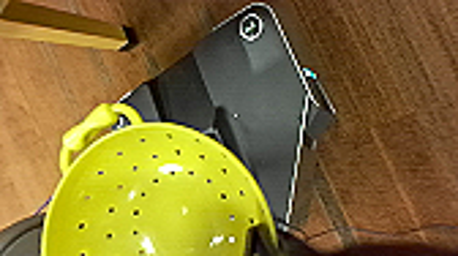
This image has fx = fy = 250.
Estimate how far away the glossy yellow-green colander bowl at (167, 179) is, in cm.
14.2
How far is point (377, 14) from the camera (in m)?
0.675
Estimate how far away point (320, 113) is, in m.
0.527
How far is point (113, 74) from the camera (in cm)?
117.2
